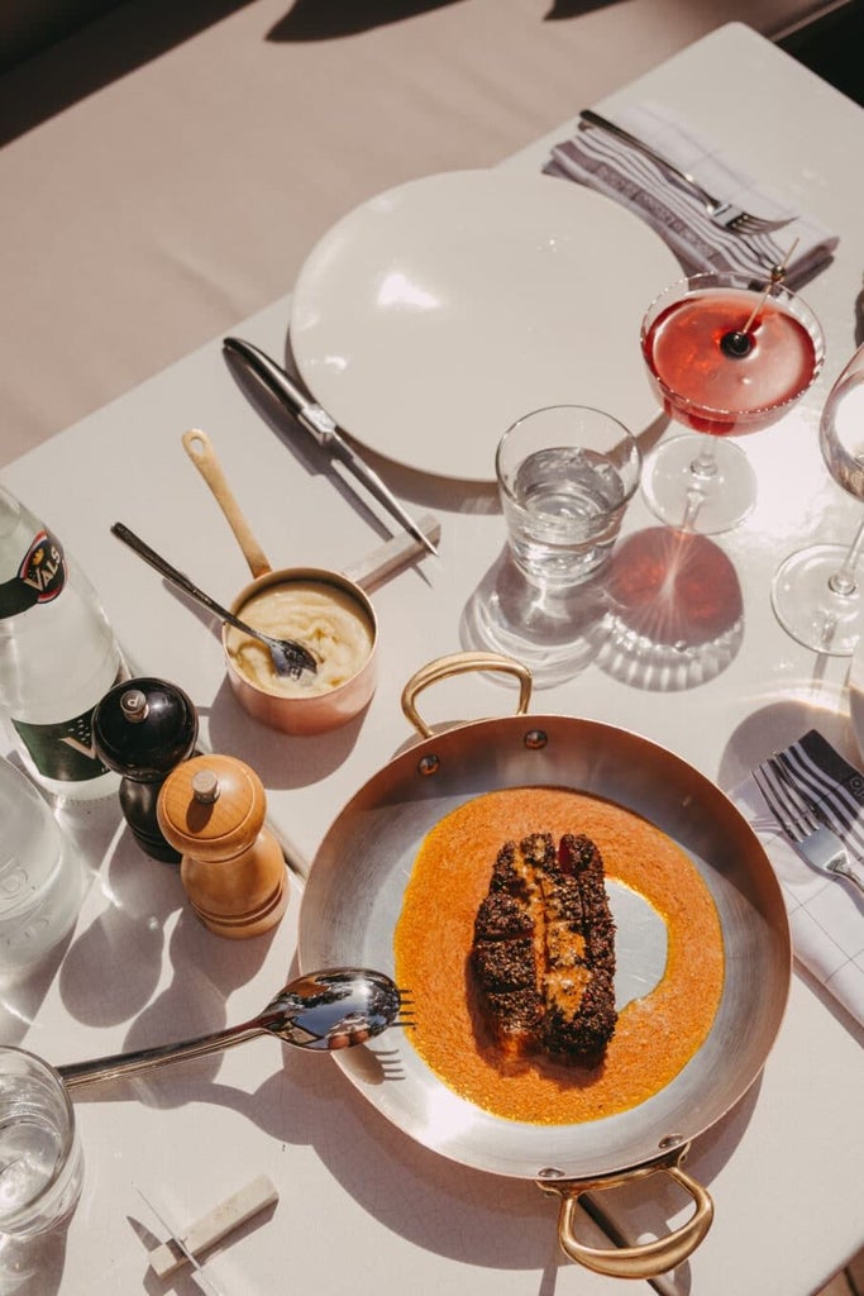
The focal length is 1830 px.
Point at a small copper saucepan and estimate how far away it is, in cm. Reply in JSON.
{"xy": [297, 615], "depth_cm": 98.7}
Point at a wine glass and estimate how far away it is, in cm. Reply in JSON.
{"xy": [720, 387], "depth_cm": 101.1}
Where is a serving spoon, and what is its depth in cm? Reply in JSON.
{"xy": [283, 1016], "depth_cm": 87.6}
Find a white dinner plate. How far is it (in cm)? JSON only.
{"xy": [477, 314], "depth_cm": 113.6}
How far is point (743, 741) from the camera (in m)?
0.996
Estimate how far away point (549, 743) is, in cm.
96.2
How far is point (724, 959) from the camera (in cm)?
90.9
